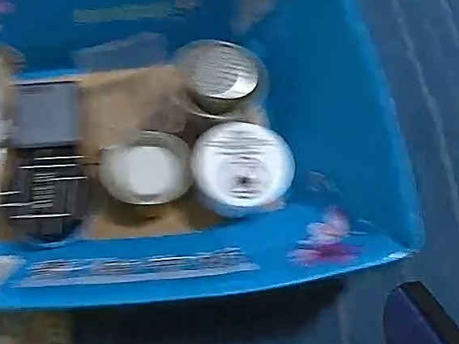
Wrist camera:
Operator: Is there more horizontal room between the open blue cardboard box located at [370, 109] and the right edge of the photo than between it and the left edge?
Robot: No.
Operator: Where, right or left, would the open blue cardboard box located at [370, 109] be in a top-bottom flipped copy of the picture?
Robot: Right.
